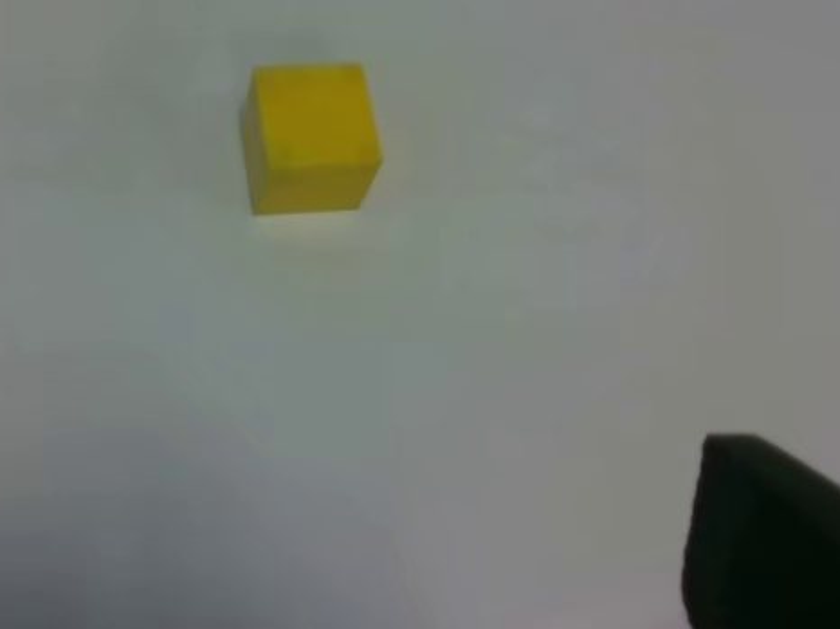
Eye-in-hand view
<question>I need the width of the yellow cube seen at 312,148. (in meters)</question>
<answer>approximately 0.047 m</answer>
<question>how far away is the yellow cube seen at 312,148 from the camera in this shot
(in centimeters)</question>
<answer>approximately 35.5 cm</answer>
